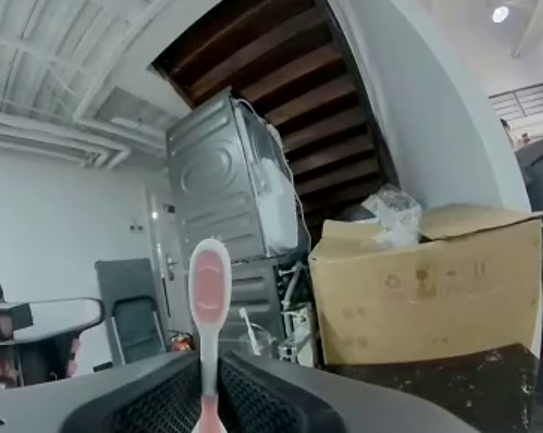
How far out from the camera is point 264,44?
142.0cm

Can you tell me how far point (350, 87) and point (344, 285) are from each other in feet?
5.405

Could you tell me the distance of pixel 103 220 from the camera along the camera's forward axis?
1937 millimetres

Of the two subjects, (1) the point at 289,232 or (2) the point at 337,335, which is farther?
(1) the point at 289,232

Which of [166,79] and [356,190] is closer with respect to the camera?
[166,79]

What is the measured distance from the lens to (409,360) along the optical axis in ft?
1.434

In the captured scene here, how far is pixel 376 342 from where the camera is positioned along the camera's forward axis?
1.555ft

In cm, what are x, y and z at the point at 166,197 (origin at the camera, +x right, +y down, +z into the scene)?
(-139.7, -27.3, 282.5)

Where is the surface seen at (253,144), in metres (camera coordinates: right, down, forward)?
(-0.077, -0.341, 1.046)

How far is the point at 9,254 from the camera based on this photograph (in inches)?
41.05

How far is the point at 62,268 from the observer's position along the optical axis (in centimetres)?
141.4

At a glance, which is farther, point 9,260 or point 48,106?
point 48,106

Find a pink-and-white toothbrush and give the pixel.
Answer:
(208, 296)

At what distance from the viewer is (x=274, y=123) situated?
1.849 meters

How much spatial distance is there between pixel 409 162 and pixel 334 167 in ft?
2.485

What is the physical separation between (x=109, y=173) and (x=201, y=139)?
6.001 feet

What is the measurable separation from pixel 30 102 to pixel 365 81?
2.890 m

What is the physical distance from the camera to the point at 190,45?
1.396 m
